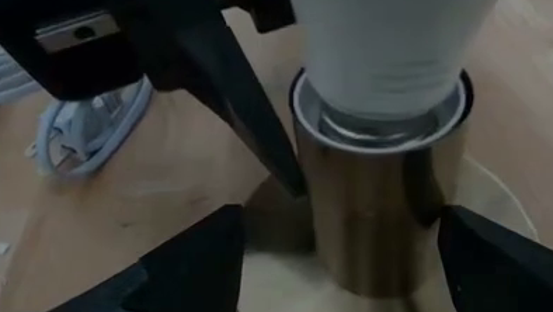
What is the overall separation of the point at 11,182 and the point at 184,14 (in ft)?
0.458

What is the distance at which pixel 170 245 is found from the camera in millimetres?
85

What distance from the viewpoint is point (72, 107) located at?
0.201 meters

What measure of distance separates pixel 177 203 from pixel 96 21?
8.1 centimetres

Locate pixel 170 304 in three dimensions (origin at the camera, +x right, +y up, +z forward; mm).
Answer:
(-15, -21, 66)

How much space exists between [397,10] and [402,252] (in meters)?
0.077

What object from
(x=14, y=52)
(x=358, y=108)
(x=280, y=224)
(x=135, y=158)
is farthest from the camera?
(x=135, y=158)

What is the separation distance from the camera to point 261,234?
16.8 centimetres

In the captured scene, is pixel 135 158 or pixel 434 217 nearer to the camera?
pixel 434 217

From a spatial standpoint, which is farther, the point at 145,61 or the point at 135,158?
the point at 135,158

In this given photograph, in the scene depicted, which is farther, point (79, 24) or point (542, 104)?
point (542, 104)

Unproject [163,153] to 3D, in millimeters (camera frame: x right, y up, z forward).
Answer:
(-52, 1, 212)

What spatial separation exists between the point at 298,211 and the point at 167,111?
100 millimetres

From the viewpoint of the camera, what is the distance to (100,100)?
0.215 meters

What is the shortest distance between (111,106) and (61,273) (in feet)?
0.274

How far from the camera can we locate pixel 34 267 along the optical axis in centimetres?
17.8

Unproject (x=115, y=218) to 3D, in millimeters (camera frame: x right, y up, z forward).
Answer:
(-65, -25, 189)

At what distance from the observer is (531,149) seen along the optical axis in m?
0.179

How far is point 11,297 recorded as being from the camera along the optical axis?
0.558ft

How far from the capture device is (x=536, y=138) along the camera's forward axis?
0.599 feet

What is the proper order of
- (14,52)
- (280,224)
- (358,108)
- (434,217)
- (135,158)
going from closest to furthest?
(358,108) < (434,217) < (14,52) < (280,224) < (135,158)

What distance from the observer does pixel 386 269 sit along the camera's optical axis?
0.426ft

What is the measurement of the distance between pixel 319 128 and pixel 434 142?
2.5 centimetres
